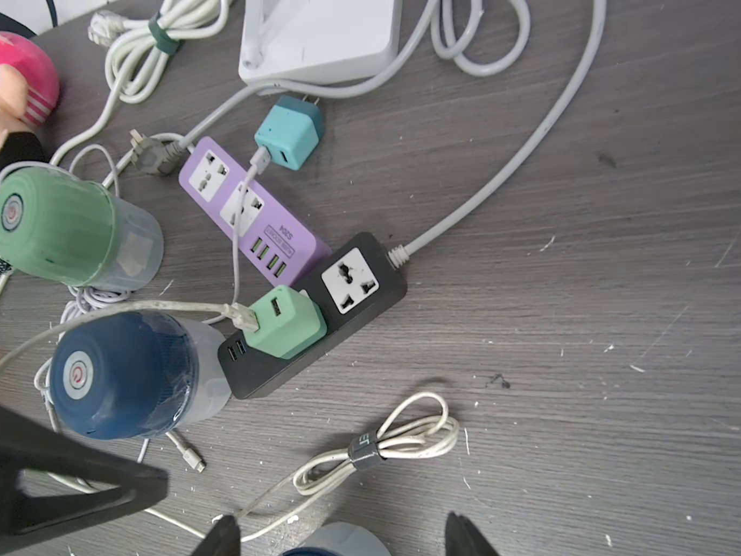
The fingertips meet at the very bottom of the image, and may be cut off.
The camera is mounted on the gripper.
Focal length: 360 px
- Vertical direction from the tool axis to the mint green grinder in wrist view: Up.
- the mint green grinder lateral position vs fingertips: Left by 8.8 in.
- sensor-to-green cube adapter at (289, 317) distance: 8.5 in.
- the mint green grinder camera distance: 11.2 in.
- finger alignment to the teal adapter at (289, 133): Left by 1.9 in and up by 3.4 in.
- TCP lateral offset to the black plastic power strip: Left by 2.7 in.
